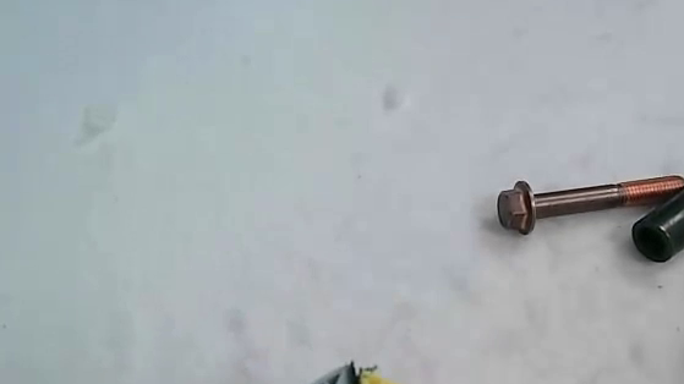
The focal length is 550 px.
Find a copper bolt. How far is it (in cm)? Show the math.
Location: (520, 208)
Endpoints: (498, 208), (655, 203)
Span in pixels = √((655 − 498)² + (208 − 203)²) = 157 px
Real span ≈ 6.3 cm
Depth = focal length × real span / span in pixels = 550 × 6.3 / 157 = 22.1 cm
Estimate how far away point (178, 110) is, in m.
0.275
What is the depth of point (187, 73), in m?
0.289
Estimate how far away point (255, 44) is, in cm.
29.6
